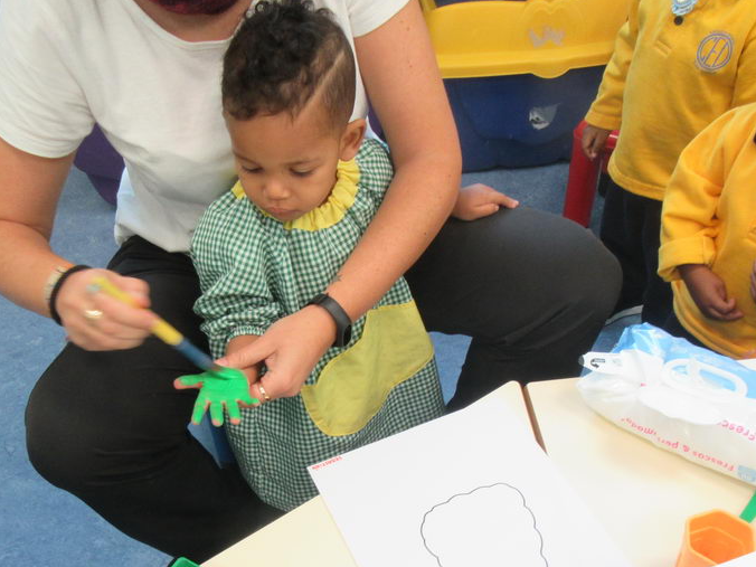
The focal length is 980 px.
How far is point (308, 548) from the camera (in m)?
0.922
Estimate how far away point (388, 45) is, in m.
1.210
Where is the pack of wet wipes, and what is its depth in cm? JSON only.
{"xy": [706, 406], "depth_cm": 94.3}
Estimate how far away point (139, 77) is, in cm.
114.3
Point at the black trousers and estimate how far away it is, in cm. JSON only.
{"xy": [148, 419], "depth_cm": 121.5}
